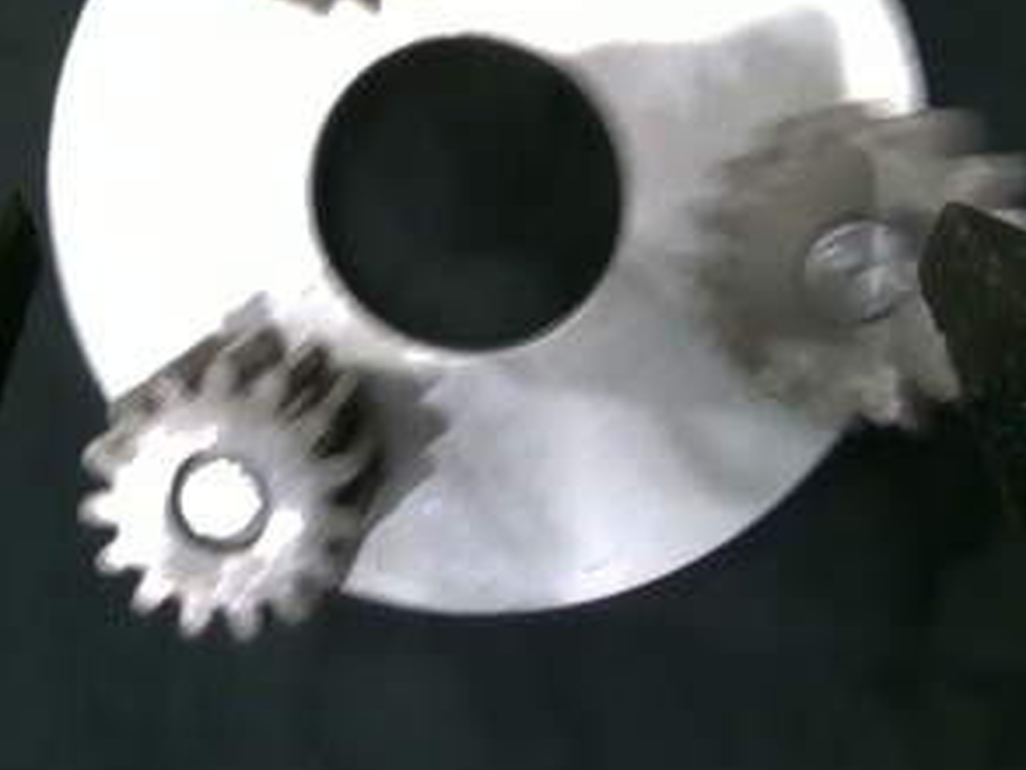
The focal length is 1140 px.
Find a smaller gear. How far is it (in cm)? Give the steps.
Location: (842, 190)
Opposite edges: (773, 397), (943, 112)
Size in the image = sqrt((943 - 773)^2 + (397 - 112)^2) = 332 px
Actual size: about 4.5 cm
Depth = focal length * actual size / size in the image = 1140 * 4.5 / 332 = 15.5 cm
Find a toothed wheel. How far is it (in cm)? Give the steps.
Location: (232, 456)
Opposite edges: (220, 612), (239, 337)
Size in the image = sqrt((239 - 220)^2 + (612 - 337)^2) = 276 px
Actual size: about 4.0 cm
Depth = focal length * actual size / size in the image = 1140 * 4.0 / 276 = 16.5 cm
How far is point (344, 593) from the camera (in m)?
0.200
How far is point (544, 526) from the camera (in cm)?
18.5
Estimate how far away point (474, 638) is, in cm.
19.7
